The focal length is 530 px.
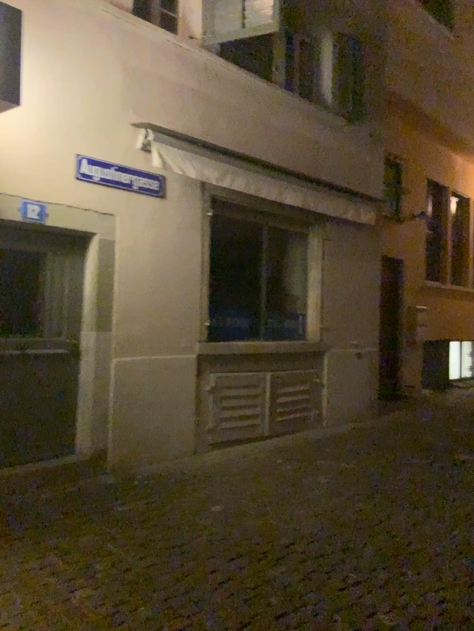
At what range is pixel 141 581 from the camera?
2.90m

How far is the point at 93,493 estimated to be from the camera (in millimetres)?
4062

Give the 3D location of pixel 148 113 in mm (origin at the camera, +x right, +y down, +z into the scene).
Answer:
(-825, -1836, 4965)

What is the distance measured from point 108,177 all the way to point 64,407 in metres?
2.03

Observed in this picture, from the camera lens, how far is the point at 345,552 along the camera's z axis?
336 centimetres

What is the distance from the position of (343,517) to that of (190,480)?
130 cm

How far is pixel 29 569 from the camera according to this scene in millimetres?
2969

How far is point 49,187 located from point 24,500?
2.43 m

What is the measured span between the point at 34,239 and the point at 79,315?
732 millimetres

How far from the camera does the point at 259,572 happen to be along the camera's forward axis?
307 centimetres

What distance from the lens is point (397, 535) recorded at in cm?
366

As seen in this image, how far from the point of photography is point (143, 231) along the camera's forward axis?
4.90 m

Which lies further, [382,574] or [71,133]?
[71,133]

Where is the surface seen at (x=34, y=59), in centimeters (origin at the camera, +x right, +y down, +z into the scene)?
(-157, -195, 413)

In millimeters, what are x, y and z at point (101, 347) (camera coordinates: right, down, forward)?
(-1193, 345, 4680)

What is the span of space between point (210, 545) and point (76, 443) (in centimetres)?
172

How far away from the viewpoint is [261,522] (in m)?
3.73

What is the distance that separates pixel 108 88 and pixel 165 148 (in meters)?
0.69

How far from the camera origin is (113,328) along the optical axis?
4746mm
